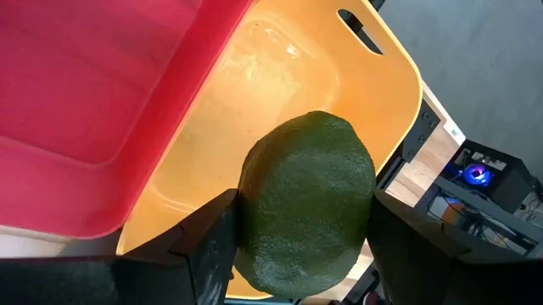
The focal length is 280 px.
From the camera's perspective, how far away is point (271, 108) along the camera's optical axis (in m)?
0.23

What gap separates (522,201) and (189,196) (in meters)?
1.97

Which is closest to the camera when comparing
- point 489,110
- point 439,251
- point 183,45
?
point 439,251

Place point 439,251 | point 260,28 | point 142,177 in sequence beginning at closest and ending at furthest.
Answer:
point 439,251, point 142,177, point 260,28

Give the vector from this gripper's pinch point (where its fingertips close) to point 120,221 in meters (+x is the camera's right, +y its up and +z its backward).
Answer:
(-0.094, -0.018, -0.039)

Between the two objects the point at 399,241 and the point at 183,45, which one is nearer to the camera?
the point at 399,241

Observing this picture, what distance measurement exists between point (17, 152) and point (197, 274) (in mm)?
173

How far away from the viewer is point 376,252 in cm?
9.2

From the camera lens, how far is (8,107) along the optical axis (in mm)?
159

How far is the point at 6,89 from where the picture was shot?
15.5 cm

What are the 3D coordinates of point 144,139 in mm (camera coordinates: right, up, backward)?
(-81, 9, -171)

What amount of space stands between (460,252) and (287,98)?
7.60 inches

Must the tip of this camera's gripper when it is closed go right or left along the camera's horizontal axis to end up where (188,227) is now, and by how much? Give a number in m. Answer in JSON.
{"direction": "left", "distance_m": 0.033}

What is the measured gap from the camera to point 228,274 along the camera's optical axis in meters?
0.09

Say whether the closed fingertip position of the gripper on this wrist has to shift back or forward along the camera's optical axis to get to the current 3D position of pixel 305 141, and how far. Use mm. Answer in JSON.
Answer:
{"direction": "back", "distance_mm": 19}

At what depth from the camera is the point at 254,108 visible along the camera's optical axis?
22.9 centimetres

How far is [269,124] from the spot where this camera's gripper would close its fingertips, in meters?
0.14

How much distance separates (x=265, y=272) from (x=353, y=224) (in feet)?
0.11

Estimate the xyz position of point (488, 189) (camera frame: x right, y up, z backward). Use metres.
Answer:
(1.086, -0.180, -1.393)

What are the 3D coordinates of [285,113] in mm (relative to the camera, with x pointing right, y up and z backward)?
(9, 35, -243)

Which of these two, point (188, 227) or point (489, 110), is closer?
point (188, 227)

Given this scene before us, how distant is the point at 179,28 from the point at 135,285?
176 millimetres

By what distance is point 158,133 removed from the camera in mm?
154

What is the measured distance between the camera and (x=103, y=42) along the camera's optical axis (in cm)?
16.5

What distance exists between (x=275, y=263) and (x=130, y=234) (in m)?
0.11

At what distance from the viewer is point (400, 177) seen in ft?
1.20

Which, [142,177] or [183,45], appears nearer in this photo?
[142,177]
